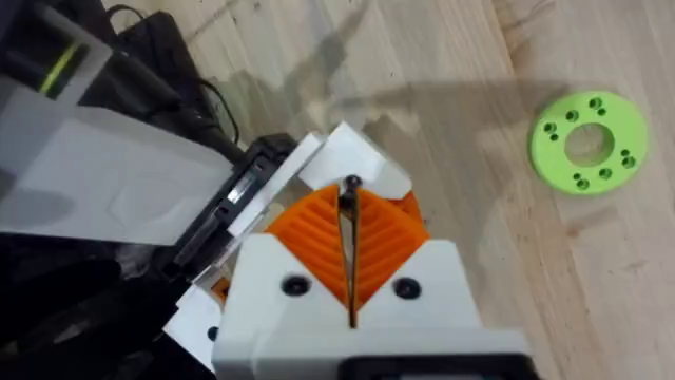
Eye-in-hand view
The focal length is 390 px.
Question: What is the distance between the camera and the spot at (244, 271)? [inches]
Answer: 4.8 inches

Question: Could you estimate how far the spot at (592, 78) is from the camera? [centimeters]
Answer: 32.8 centimeters

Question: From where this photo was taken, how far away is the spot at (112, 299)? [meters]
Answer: 1.696 meters

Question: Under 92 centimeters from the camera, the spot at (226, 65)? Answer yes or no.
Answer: yes

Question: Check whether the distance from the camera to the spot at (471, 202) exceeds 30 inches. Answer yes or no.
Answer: no

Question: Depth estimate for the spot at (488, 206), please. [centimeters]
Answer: 37.0 centimeters

